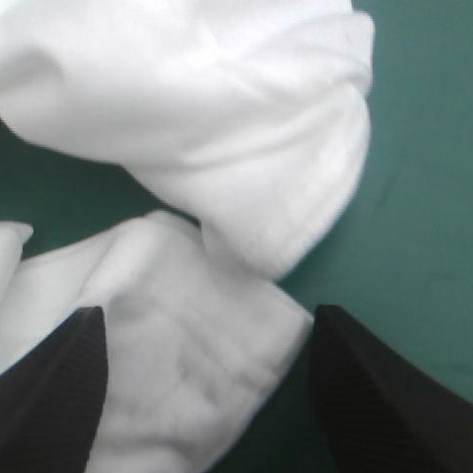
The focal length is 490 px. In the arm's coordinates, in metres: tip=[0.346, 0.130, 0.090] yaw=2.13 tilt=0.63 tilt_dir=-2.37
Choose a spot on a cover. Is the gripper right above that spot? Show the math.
Cover: pixel (99, 113)
Going straight down, the gripper lands at: (207, 341)
Error right in the picture ≈ -0.020 m
Error up in the picture ≈ 0.048 m
Picture right, in the arm's axes = (cos(yaw), sin(yaw)) = (cos(2.13), sin(2.13)) = (-0.531, 0.848)
Picture up, in the arm's axes = (-sin(yaw), cos(yaw)) = (-0.848, -0.531)
Move = error right · picture right + error up · picture up = -0.020 · (-0.531, 0.848) + 0.048 · (-0.848, -0.531) = (-0.030, -0.042) m
Target = tip + move = (0.346, 0.130) + (-0.030, -0.042) = (0.316, 0.088) m
Length of the move = √((-0.030)² + (-0.042)²) = 0.052 m
Lined up (within 0.02 m)? 0.052 ≥ 0.02, so no
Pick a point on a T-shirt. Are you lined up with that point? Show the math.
T-shirt: pixel (181, 98)
Going straight down, the gripper lands at: (207, 341)
Error right in the picture ≈ -0.001 m
Error up in the picture ≈ 0.050 m
Picture right, in the arm's axes = (cos(yaw), sin(yaw)) = (cos(2.13), sin(2.13)) = (-0.531, 0.848)
Picture up, in the arm's axes = (-sin(yaw), cos(yaw)) = (-0.848, -0.531)
Move = error right · picture right + error up · picture up = -0.001 · (-0.531, 0.848) + 0.050 · (-0.848, -0.531) = (-0.042, -0.027) m
Target = tip + move = (0.346, 0.130) + (-0.042, -0.027) = (0.304, 0.103) m
Length of the move = √((-0.042)² + (-0.027)²) = 0.050 m
Lined up (within 0.02 m)? 0.050 ≥ 0.02, so no
